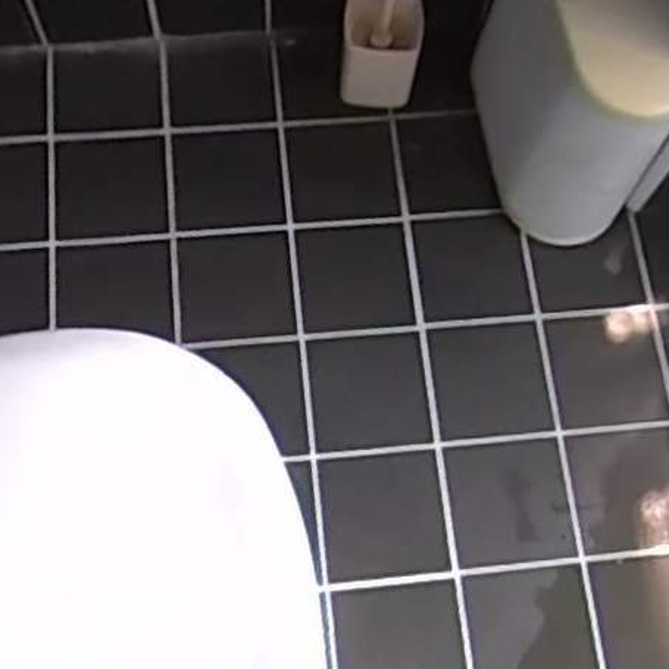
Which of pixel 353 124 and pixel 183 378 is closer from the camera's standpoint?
pixel 183 378

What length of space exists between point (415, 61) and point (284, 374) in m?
0.429

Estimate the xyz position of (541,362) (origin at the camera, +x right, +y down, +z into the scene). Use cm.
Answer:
(25.9, 3.5, 123.7)

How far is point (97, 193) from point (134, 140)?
0.086m

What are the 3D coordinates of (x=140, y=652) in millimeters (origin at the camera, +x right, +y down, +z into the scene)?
(-144, 236, 747)

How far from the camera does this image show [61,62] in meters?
1.338

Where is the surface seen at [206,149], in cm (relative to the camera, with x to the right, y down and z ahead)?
(-16.9, -24.5, 130.4)

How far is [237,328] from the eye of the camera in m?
1.240

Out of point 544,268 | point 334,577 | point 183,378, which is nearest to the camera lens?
point 183,378

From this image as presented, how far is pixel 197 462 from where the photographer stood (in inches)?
30.47

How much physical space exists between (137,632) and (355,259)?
63.6 cm

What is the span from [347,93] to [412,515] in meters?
0.556

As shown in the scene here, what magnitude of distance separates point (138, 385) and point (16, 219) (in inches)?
23.04

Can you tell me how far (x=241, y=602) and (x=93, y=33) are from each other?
0.875 meters

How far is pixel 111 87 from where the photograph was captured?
1355mm

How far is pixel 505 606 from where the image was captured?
1145mm

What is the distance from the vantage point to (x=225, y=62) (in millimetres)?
1409

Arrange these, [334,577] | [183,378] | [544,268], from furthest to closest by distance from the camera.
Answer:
[544,268]
[334,577]
[183,378]

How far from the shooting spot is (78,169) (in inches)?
50.93

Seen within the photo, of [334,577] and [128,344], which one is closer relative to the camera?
[128,344]

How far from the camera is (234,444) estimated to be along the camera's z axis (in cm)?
77.4

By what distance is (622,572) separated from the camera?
3.799 feet

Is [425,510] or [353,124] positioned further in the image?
[353,124]
